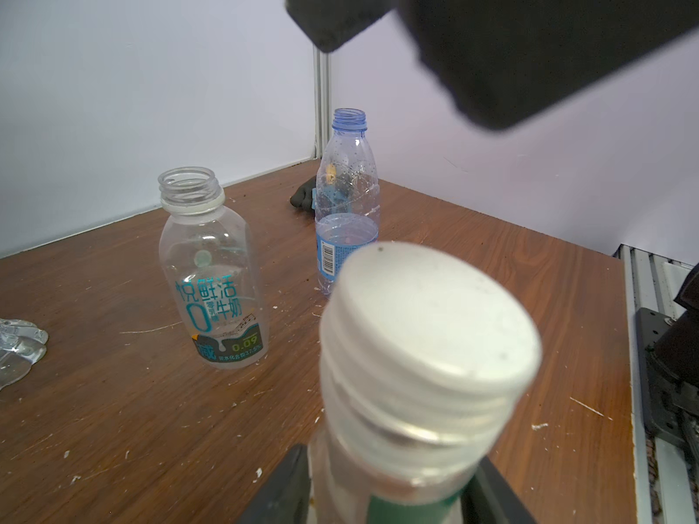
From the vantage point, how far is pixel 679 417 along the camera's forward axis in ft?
0.769

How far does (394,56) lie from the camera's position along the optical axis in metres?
0.605

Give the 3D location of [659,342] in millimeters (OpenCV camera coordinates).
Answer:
(345, 82, 287)

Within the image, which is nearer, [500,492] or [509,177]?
[500,492]

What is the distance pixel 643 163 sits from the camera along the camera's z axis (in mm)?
434

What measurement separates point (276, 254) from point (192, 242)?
0.714 feet

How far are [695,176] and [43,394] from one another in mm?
827

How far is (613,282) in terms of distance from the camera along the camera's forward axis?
422 mm

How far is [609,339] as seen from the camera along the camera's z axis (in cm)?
32.7

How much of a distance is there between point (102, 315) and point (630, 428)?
1.786 ft

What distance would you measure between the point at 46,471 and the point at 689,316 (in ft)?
1.840

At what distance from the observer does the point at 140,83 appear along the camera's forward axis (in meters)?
0.488

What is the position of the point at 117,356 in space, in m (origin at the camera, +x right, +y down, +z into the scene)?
(-0.219, 0.085, 0.297)

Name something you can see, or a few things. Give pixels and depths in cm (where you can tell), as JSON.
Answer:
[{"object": "dark-labelled bottle", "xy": [212, 280], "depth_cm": 23.2}, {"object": "blue-labelled bottle", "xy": [347, 204], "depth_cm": 29.5}, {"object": "white cap", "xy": [430, 317]}]

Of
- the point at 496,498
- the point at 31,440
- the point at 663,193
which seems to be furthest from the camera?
the point at 663,193

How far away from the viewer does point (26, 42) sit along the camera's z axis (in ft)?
1.308

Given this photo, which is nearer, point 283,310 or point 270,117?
point 283,310

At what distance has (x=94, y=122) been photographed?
46.4 centimetres
